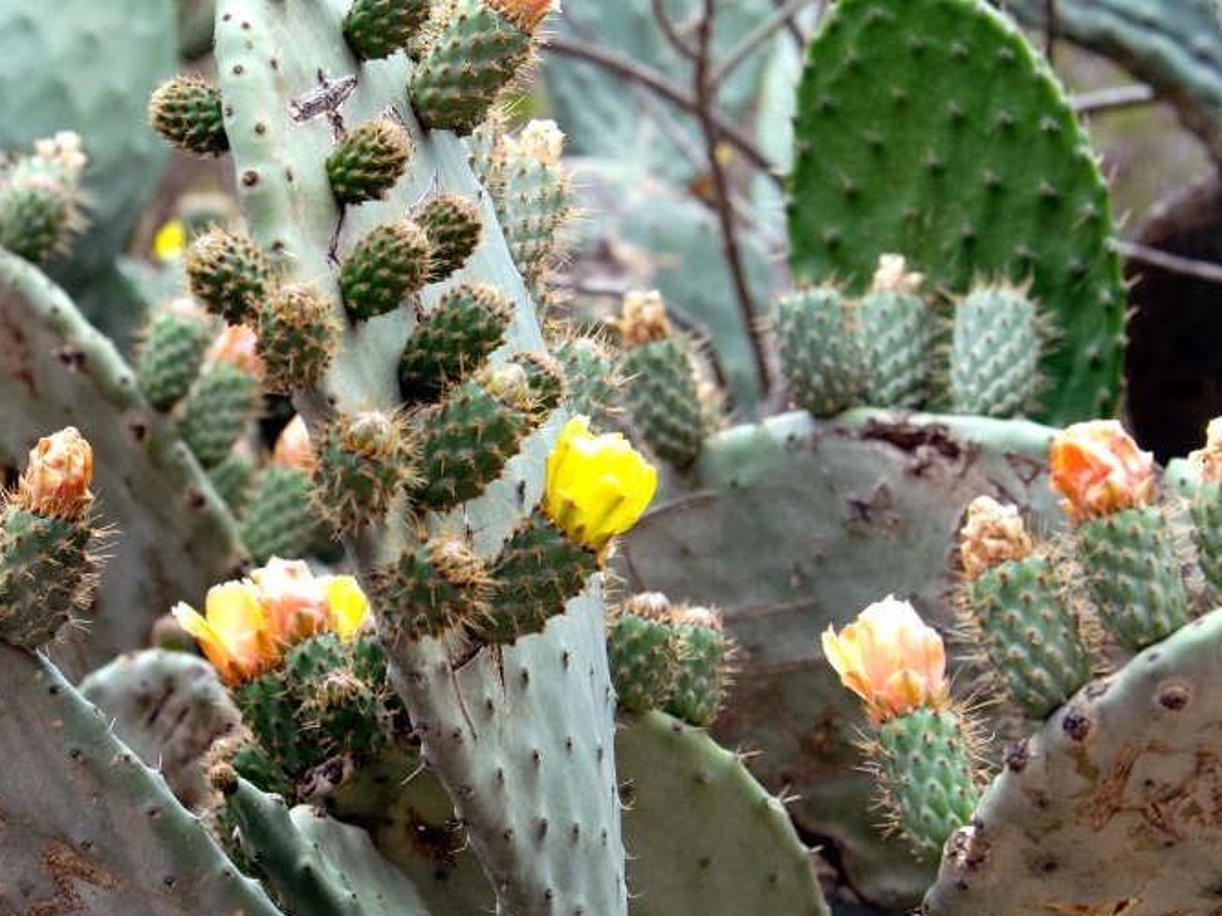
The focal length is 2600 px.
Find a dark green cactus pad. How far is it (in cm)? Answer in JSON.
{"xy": [96, 869], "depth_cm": 96.8}
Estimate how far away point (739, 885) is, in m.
1.123
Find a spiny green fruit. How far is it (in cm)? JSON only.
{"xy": [927, 775], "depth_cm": 102.1}
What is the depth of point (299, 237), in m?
0.969
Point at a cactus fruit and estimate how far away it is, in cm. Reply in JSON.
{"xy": [894, 336], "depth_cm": 138.7}
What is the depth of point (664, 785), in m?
1.112
